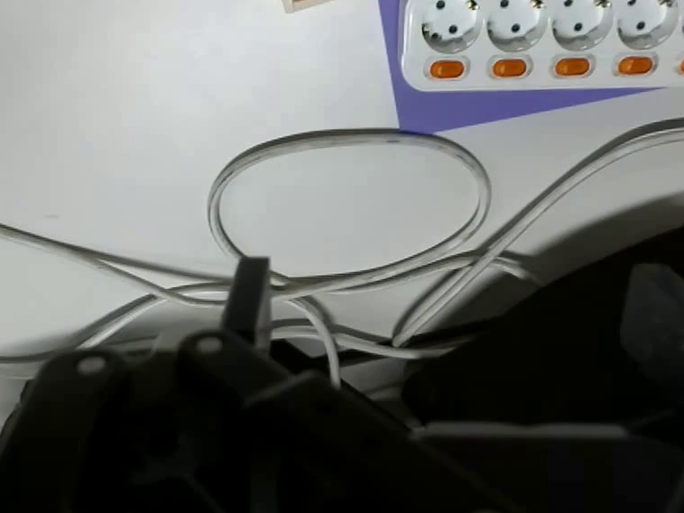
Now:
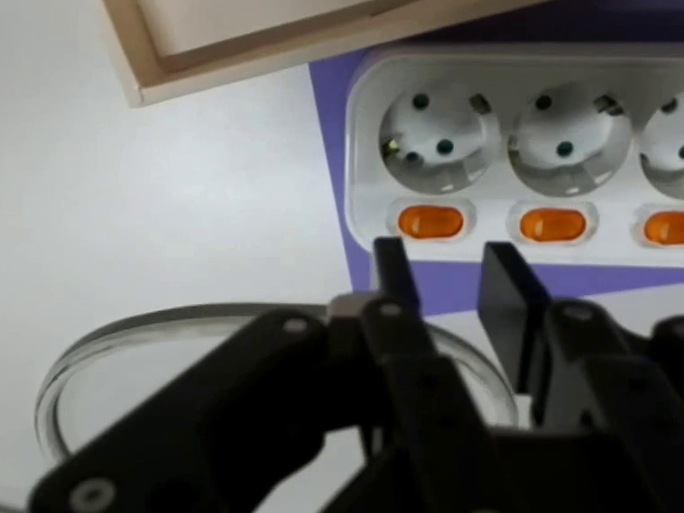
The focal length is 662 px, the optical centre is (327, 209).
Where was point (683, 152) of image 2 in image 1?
[576, 27]
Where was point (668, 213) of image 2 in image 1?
[567, 59]
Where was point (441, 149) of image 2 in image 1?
[451, 30]
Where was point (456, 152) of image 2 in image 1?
[458, 32]
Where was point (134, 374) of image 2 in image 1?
[266, 177]
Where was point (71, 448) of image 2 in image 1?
[227, 232]
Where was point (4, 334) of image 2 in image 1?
[189, 156]
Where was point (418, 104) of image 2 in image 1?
[439, 6]
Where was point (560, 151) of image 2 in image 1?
[513, 28]
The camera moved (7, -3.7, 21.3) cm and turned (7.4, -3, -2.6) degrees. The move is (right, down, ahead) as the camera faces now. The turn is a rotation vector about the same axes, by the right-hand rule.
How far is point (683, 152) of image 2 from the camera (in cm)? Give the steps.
Match in image 1: (576, 27)
Lens distortion: small
Corrected for the turn = (576, 27) rotated by (-7.4, 3, 2.6) degrees = (616, 125)
Disparity in x = 616 - 683 = -67 px
Pixels from centre = 616 - 327 = 289 px
Depth = (focal length · move right - pixels from centre · move ahead) / disparity = (662 · 7 - 289 · 21.3) / (-67) = (4634 - 6155.7) / (-67) = -1521.7 / (-67) = 22.7 cm
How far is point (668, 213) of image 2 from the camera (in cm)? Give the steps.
Match in image 1: (567, 59)
Lens distortion: small
Corrected for the turn = (567, 59) rotated by (-7.4, 3, 2.6) degrees = (607, 156)
Disparity in x = 607 - 668 = -61 px
Pixels from centre = 607 - 327 = 280 px
Depth = (focal length · move right - pixels from centre · move ahead) / disparity = (662 · 7 - 280 · 21.3) / (-61) = (4634 - 5964) / (-61) = -1330 / (-61) = 21.8 cm
